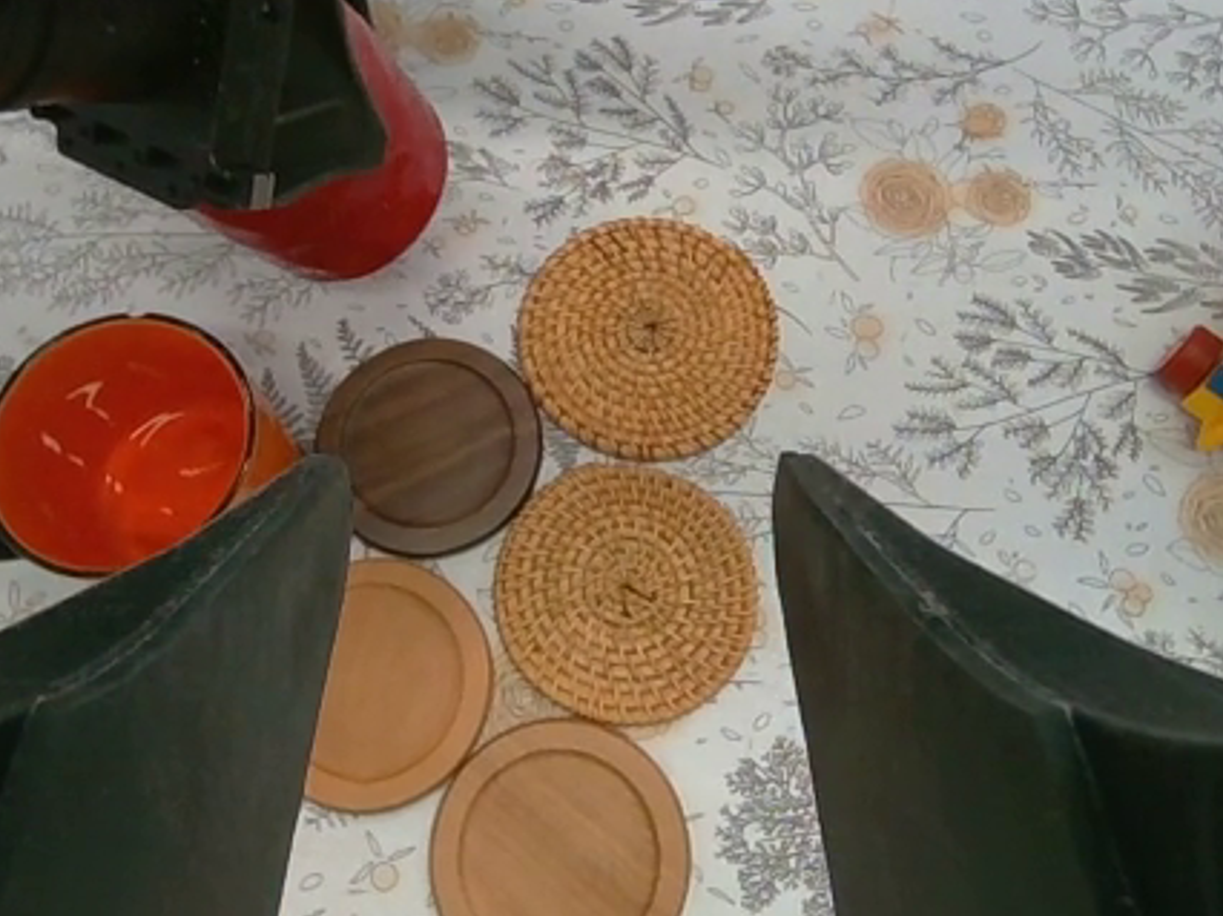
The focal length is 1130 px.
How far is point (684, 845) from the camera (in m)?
0.387
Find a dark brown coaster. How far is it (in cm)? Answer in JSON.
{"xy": [437, 432], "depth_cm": 44.9}
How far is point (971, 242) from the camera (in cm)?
48.3
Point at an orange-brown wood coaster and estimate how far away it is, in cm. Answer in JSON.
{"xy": [558, 868], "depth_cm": 38.7}
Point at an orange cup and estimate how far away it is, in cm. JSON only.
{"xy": [130, 432], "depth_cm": 42.3}
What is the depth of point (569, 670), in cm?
41.2
